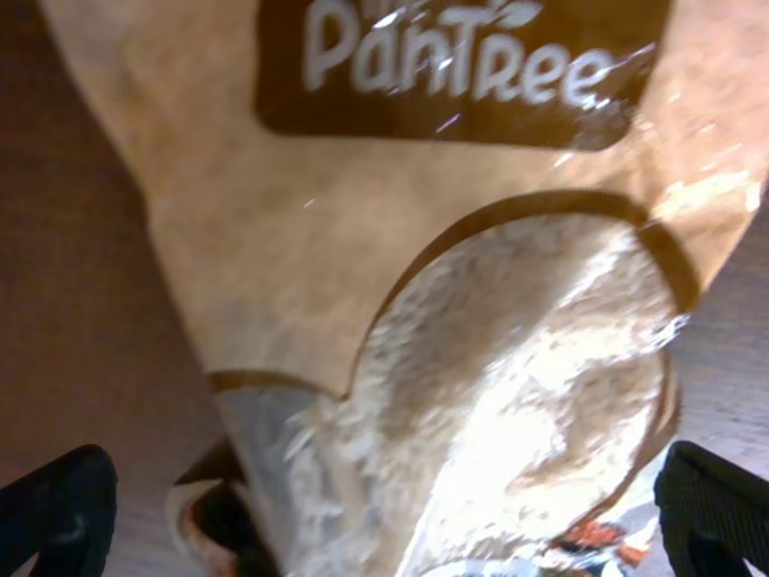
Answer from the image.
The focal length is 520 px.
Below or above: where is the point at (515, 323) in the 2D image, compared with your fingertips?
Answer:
above
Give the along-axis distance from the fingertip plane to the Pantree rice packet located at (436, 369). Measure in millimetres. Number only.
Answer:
16
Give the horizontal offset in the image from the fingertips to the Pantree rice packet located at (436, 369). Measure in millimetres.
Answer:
right by 7
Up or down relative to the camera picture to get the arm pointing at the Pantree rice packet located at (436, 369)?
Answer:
up
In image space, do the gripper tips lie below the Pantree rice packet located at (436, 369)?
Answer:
yes
